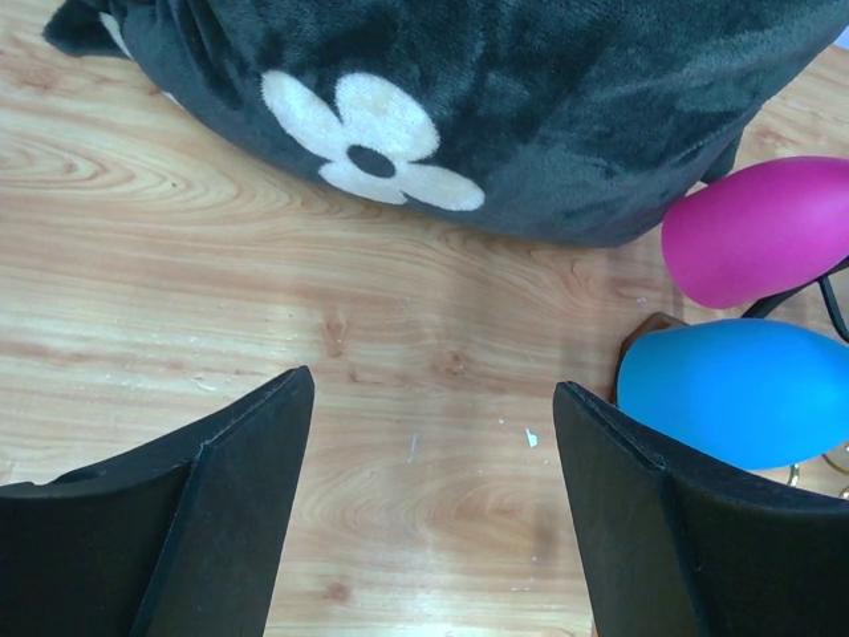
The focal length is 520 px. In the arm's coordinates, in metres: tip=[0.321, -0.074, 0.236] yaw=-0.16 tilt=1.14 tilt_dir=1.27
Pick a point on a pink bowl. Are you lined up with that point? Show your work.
Pink bowl: at (756, 228)
Where the gripper would land if it went straight down: (337, 424)
Gap right in the picture ≈ 0.206 m
Gap up in the picture ≈ 0.107 m
Picture right, in the arm's axes = (cos(yaw), sin(yaw)) = (cos(-0.16), sin(-0.16)) = (0.987, -0.159)
Picture up, in the arm's axes = (-sin(yaw), cos(yaw)) = (0.159, 0.987)
Move = gap right · picture right + gap up · picture up = 0.206 · (0.987, -0.159) + 0.107 · (0.159, 0.987) = (0.220, 0.073) m
New position = tip + move = (0.321, -0.074) + (0.220, 0.073) = (0.541, -0.001) m
Length of the move = √(0.220² + 0.073²) = 0.232 m
Lined up (within 0.02 m)? 0.232 ≥ 0.02, so no
